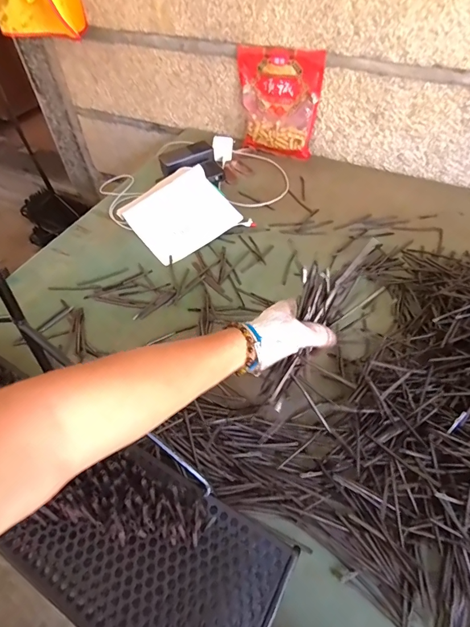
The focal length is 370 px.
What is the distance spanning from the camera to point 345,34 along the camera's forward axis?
0.77m

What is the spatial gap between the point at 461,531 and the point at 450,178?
777 mm

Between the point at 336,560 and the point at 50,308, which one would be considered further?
the point at 50,308

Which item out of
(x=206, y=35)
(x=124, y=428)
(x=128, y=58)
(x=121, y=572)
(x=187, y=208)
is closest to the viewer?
(x=124, y=428)

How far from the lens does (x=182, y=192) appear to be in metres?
0.79

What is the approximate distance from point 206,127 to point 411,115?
0.55 metres

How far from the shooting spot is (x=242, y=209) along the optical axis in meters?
0.80

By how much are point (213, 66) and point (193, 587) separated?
1077 millimetres

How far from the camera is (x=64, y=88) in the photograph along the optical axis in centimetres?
123.2

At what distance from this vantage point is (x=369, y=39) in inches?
29.87

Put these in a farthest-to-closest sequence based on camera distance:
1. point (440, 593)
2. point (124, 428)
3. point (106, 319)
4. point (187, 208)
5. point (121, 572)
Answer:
point (187, 208)
point (106, 319)
point (440, 593)
point (121, 572)
point (124, 428)

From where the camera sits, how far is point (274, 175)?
908 mm

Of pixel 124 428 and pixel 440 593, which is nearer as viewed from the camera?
pixel 124 428

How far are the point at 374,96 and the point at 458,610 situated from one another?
914 mm

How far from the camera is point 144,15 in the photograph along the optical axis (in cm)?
93.2

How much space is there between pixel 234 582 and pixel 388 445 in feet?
0.86

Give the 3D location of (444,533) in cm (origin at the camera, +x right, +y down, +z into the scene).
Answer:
(23.4, 24.6, 40.9)

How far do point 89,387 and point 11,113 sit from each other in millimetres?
2577

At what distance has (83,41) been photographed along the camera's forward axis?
3.502ft

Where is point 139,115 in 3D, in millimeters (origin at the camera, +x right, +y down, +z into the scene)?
(-299, -622, 1149)

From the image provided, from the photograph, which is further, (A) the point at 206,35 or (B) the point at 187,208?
(A) the point at 206,35

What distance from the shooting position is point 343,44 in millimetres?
786

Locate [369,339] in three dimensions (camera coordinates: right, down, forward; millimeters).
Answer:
(204, 39, 559)
